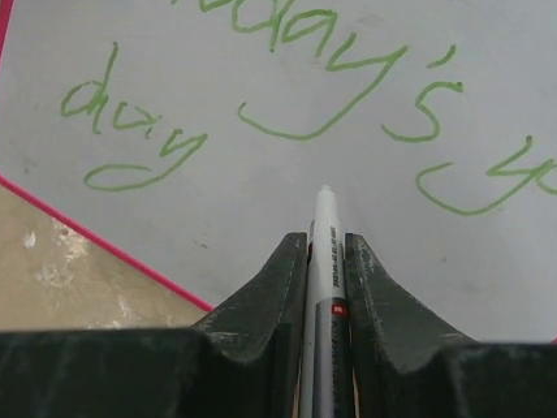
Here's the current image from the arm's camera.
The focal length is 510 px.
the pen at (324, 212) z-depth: 15.6 centimetres.
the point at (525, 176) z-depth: 23.3 centimetres.
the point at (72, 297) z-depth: 36.1 centimetres.
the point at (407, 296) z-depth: 9.7 centimetres.
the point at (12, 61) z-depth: 27.9 centimetres.
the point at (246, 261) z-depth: 30.3 centimetres.
